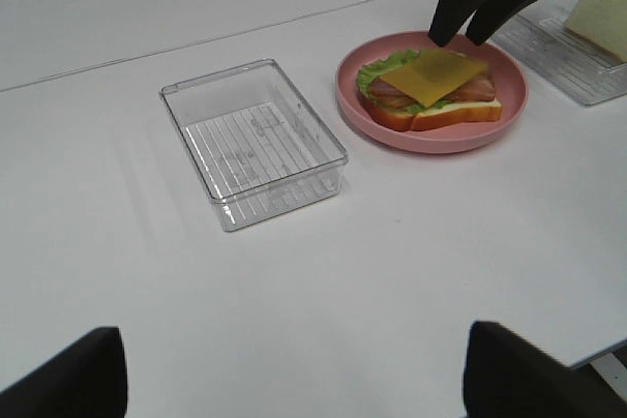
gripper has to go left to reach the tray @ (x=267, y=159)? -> Yes.
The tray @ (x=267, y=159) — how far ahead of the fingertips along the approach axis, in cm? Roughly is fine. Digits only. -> 43
